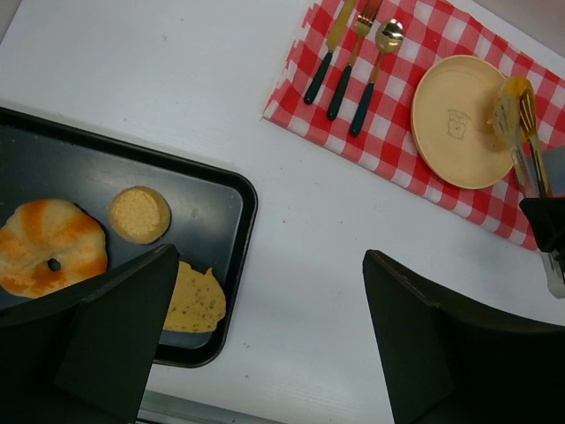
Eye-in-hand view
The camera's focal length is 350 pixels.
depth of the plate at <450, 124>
0.521 metres
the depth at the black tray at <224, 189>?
0.442 metres
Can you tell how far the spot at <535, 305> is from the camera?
0.561 metres
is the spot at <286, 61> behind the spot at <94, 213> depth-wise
Yes
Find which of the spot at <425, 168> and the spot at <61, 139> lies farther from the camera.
The spot at <425, 168>
